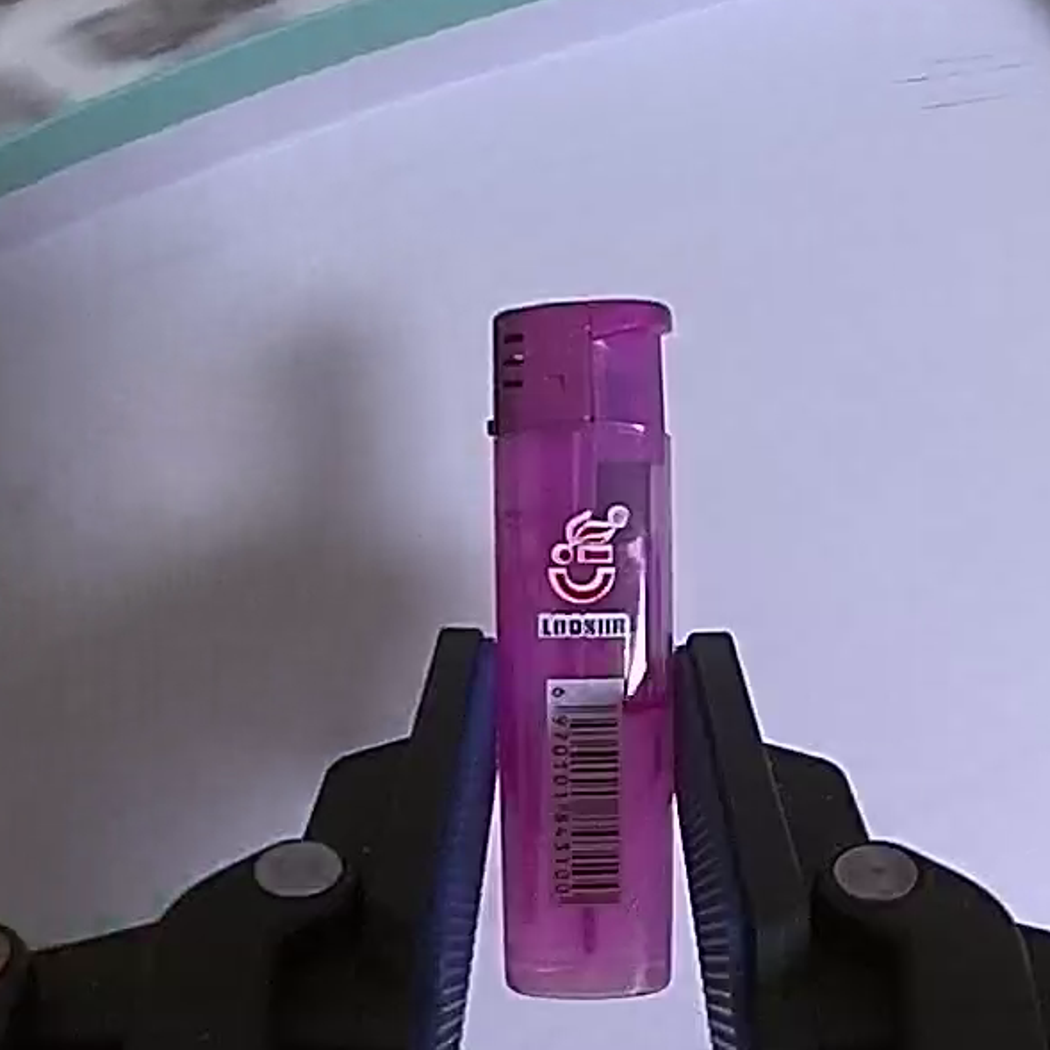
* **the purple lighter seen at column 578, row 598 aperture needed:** 1.8 centimetres.
